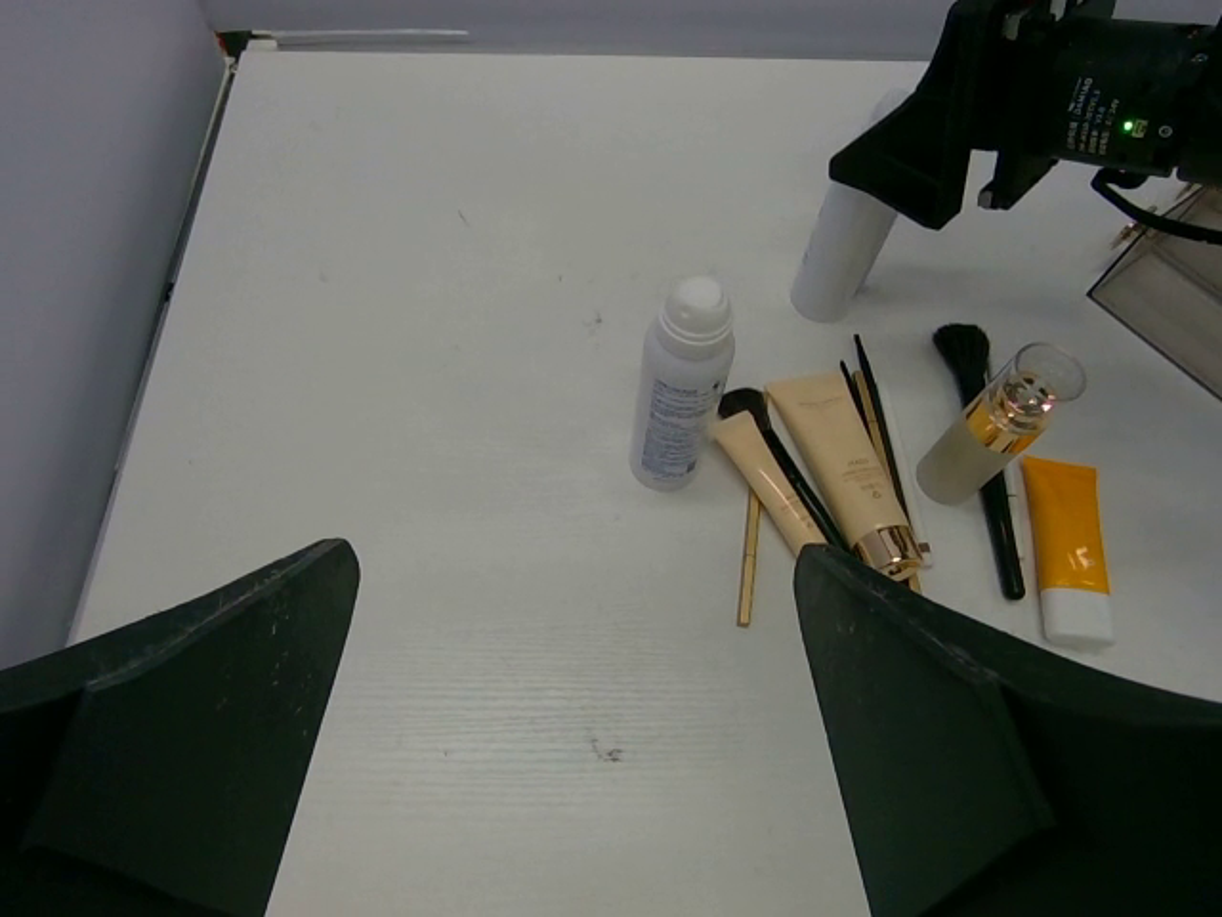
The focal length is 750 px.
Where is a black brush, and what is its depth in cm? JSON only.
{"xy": [963, 350], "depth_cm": 48.4}
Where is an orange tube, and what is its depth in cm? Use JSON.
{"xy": [1066, 551], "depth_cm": 41.7}
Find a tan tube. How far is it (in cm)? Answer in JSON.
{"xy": [848, 459], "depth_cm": 43.0}
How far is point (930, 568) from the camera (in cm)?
42.6
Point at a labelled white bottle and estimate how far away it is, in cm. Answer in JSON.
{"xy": [682, 383], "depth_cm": 34.3}
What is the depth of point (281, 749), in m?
0.116
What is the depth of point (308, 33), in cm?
64.1
